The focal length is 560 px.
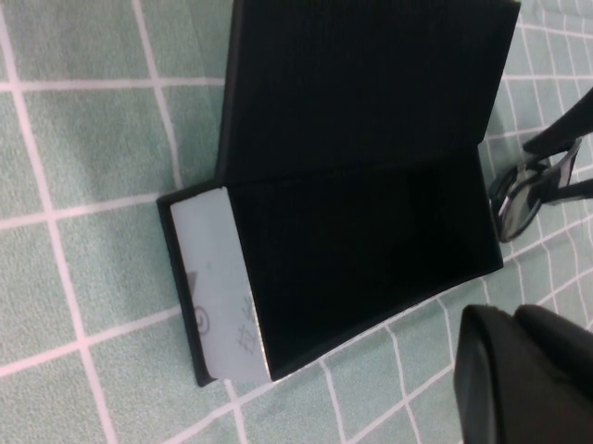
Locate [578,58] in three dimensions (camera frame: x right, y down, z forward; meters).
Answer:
(0.251, -0.151, 0.495)

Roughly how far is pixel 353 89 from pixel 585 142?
0.362 metres

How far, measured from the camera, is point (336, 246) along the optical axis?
0.656 feet

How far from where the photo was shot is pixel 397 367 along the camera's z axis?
264 mm

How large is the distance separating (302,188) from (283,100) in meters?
0.033

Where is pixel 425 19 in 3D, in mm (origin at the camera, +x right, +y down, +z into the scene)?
(49, -78, 210)

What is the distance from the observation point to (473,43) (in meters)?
0.239

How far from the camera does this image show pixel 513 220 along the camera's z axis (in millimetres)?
341

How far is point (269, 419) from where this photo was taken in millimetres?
211

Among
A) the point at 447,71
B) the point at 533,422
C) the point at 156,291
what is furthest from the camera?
the point at 447,71

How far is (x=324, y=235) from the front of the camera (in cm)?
19.6

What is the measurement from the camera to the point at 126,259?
182 millimetres

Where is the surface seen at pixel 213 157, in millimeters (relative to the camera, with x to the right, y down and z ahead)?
(-30, -27, 212)

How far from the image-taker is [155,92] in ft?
0.652

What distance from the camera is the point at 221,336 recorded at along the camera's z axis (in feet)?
0.599

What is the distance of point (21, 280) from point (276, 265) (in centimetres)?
7.4

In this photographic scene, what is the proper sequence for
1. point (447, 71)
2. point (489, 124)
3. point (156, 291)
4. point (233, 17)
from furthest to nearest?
point (489, 124) > point (447, 71) > point (156, 291) > point (233, 17)

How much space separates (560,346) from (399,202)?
5.61 inches

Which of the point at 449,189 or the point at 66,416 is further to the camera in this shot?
the point at 449,189

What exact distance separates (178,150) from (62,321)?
0.234 ft

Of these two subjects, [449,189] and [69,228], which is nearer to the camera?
[69,228]

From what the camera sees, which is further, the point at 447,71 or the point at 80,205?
the point at 447,71
